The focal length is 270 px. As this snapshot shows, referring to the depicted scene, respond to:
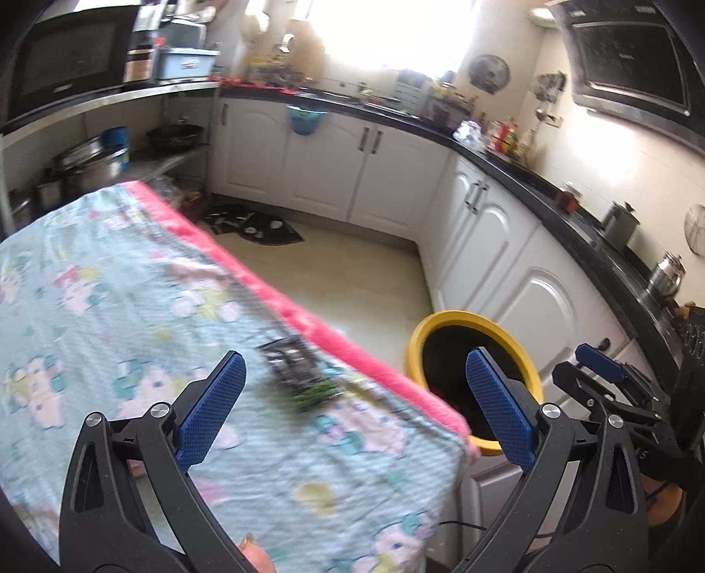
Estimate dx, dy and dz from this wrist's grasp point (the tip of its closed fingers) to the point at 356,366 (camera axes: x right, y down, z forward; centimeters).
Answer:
(0.5, 5.8, 15.3)

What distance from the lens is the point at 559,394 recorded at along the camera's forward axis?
0.383 meters

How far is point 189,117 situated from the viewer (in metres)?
1.105

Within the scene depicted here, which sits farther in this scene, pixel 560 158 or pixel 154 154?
pixel 560 158

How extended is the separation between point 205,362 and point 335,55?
193.9cm

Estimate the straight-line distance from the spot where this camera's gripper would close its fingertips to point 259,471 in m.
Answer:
0.148

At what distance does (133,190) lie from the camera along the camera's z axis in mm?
427

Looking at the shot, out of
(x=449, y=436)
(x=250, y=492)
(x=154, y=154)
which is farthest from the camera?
(x=154, y=154)

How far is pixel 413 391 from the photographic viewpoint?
27.7 centimetres

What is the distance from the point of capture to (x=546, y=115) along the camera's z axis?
3.682 ft

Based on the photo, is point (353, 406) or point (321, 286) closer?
point (353, 406)

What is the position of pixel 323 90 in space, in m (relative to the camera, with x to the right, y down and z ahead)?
(-0.194, -1.288, 1.506)

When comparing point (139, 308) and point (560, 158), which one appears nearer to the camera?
point (139, 308)

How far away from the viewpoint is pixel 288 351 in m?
0.251

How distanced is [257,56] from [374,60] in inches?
30.96

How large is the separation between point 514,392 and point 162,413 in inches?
4.53

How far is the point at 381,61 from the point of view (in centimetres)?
137.1

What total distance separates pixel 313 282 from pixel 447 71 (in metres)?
1.664

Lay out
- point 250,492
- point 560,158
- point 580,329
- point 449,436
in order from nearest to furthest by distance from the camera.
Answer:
point 250,492 → point 449,436 → point 580,329 → point 560,158

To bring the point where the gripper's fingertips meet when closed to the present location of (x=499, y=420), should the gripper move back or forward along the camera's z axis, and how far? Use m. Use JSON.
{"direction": "back", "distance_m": 0.054}

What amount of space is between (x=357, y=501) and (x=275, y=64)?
1929 mm

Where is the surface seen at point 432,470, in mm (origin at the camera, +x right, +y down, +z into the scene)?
(77, 181, 205)

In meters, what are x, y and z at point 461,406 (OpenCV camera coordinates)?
(0.251, 0.290, 0.541)

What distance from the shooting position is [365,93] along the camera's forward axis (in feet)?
4.474

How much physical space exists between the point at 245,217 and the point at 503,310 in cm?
135.6

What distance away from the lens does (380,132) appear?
1193mm

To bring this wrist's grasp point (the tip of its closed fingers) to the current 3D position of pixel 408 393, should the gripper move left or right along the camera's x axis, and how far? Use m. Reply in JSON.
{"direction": "right", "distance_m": 0.061}
